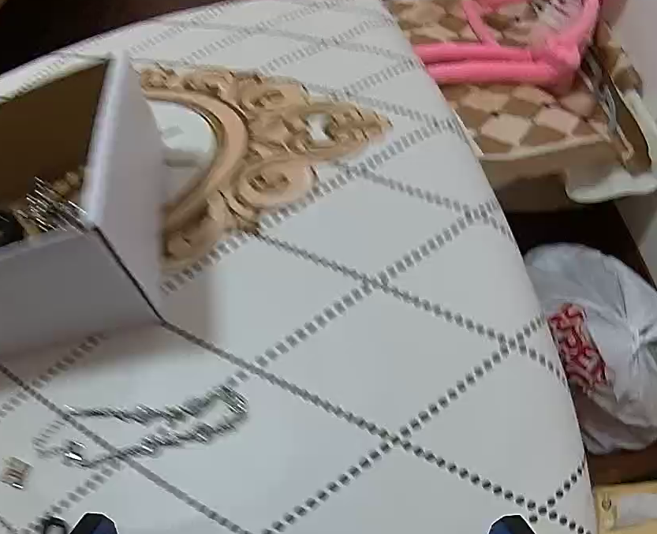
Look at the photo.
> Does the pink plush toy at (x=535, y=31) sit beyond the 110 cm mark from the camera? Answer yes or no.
No.
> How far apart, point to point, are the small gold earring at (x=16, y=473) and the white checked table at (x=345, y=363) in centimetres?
15.2
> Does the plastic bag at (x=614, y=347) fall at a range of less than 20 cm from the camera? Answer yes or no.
No.
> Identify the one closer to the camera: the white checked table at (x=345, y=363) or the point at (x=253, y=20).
white checked table at (x=345, y=363)
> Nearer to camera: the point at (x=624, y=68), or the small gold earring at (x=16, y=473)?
small gold earring at (x=16, y=473)
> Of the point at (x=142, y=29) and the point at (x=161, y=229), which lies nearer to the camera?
point at (x=161, y=229)
